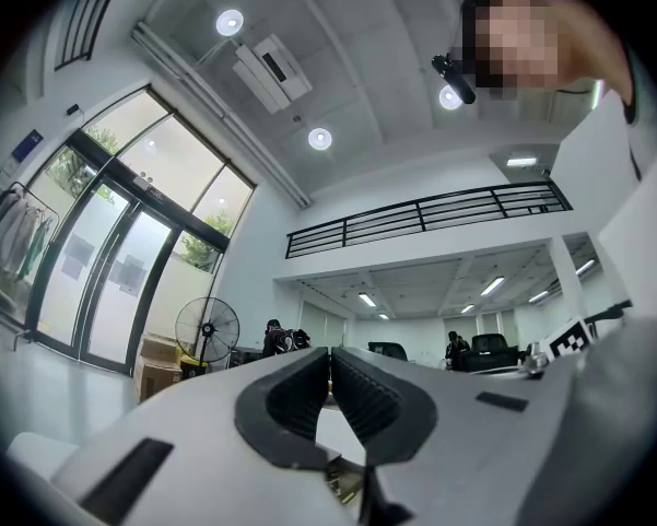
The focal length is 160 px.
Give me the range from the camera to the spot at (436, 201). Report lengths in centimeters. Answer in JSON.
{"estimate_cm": 272}
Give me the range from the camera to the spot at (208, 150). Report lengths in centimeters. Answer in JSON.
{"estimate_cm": 267}
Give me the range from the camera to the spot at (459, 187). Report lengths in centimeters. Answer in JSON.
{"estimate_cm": 260}
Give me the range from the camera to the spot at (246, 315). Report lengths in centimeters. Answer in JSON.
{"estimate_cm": 282}
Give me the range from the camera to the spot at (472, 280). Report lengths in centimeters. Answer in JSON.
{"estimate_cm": 322}
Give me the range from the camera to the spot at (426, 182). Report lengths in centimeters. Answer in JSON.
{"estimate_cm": 303}
